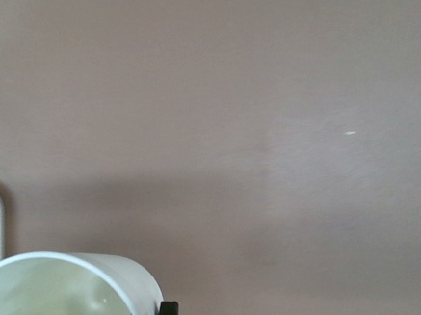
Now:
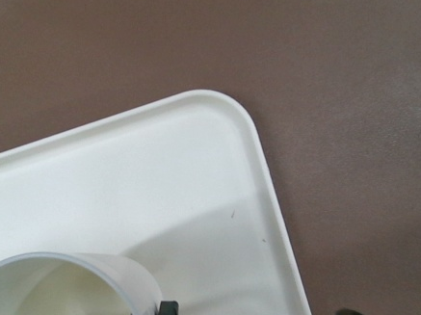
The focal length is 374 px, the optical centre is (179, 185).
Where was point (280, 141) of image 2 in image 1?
[19, 219]
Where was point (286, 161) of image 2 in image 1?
[18, 232]
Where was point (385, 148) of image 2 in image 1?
[73, 243]
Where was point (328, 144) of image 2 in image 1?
[43, 230]
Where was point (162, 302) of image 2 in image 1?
on the gripper
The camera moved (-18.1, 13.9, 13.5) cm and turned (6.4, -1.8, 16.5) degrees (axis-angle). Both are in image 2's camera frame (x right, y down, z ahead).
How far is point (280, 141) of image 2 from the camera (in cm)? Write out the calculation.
Match in image 1: (19, 219)
Lens distortion: small
With the camera's turn undone = (19, 219) rotated by (-6.4, 1.8, -16.5) degrees = (51, 304)
Parallax in x = 51 − 280 = -229 px
Pixels from centre = 51 − 179 = -128 px
Depth = (focal length × move right − pixels from centre × move ahead) / parallax = (374 × (-18.1) − (-128) × 13.5) / (-229) = (-6769.4 − (-1728)) / (-229) = -5041.4 / (-229) = 22.0 cm
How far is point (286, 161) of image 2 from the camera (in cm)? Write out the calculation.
Match in image 1: (18, 232)
Lens distortion: small
With the camera's turn undone = (18, 232) rotated by (-6.4, 1.8, -16.5) degrees = (54, 317)
Parallax in x = 54 − 286 = -232 px
Pixels from centre = 54 − 179 = -125 px
Depth = (focal length × move right − pixels from centre × move ahead) / parallax = (374 × (-18.1) − (-125) × 13.5) / (-232) = (-6769.4 − (-1687.5)) / (-232) = -5081.9 / (-232) = 21.9 cm
